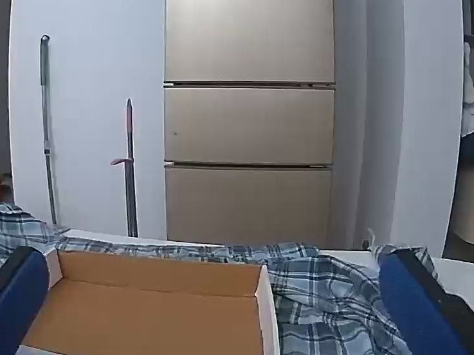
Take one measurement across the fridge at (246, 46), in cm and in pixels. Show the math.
Actual span ≈ 51.0 cm
Endpoints: (165, 46), (333, 46)
Span in the image = 333 − 165 = 168 px
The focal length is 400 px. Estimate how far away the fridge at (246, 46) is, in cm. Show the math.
Distance = focal length × actual span / span in the image = 400 × 51.0 / 168 = 121.4 cm
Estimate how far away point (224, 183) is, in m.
1.218
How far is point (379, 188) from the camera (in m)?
1.423
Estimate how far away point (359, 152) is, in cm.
166.6
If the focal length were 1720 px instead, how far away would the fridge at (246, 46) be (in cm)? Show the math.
Distance = focal length × actual span / span in the image = 1720 × 51.0 / 168 = 522.1 cm
